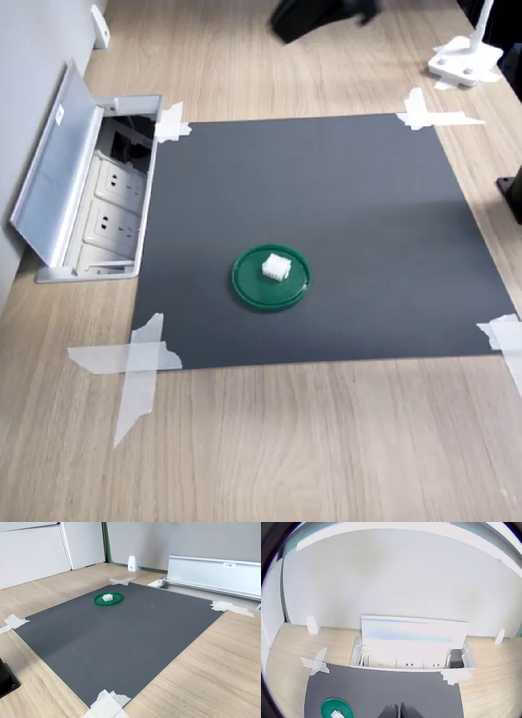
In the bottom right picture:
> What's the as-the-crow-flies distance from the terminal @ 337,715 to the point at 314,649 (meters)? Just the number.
0.228
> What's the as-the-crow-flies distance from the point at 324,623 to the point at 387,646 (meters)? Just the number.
0.219
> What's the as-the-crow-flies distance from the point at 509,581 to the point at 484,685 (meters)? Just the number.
0.325
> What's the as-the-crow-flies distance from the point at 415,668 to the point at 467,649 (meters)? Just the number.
0.183
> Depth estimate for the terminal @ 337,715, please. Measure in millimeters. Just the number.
222
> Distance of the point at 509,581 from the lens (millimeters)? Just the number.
280
